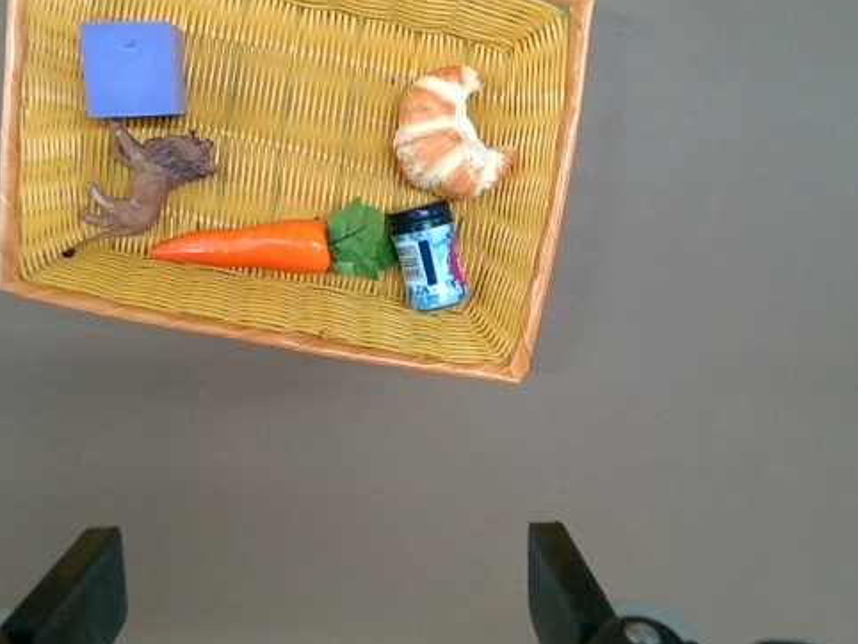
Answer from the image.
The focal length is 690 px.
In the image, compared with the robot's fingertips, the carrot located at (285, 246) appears higher.
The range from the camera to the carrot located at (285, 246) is 51.7 centimetres.
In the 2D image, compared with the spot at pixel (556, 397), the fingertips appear lower.
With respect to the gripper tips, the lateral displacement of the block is 15.1 centimetres to the left.
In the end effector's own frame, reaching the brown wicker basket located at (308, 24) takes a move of 3.5 centimetres to the left, 21.4 centimetres up and 38.6 centimetres forward.
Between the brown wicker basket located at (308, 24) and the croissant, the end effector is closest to the croissant.
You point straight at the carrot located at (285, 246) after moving 5.2 centimetres to the left and 4.6 centimetres up.
